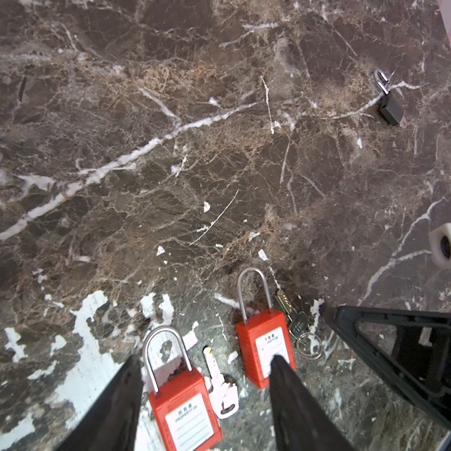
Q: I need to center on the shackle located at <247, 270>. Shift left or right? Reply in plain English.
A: Relative to the gripper, the shackle located at <247, 270> is on the right.
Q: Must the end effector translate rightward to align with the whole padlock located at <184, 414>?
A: nope
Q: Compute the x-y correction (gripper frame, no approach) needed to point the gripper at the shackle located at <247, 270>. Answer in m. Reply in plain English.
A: To center the shackle located at <247, 270> on the tool axis, the gripper moves 0.04m right and 0.04m down.
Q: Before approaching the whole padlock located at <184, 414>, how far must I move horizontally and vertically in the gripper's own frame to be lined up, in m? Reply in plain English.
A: The alignment correction needed for the whole padlock located at <184, 414> in the gripper's own frame is 0.01m left and 0.10m down.
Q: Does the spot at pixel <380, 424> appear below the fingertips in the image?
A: Yep.
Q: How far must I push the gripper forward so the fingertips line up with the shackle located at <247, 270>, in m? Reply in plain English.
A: Only counting the approach direction, the shackle located at <247, 270> is forward of the fingertip plane by 0.12m.
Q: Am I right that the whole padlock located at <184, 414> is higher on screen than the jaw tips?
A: Nope.
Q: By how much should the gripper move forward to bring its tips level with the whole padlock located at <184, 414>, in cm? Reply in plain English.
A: The forward distance from the fingertips along the approach axis to the whole padlock located at <184, 414> is 4cm.
